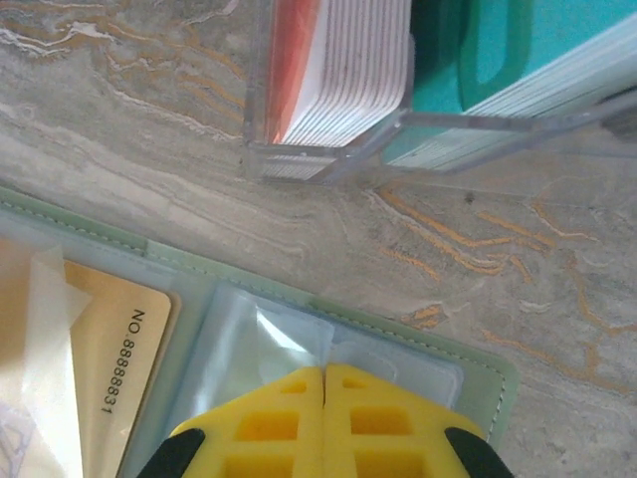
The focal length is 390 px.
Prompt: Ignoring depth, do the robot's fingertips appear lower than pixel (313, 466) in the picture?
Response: No.

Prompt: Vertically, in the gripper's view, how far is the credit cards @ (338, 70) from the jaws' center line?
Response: I'd say 0.07 m up.

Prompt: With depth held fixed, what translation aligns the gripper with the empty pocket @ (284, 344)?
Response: 0.01 m left and 0.01 m up, roughly.

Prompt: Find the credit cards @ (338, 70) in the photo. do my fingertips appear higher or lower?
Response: In the photo, the fingertips appear lower than the credit cards @ (338, 70).

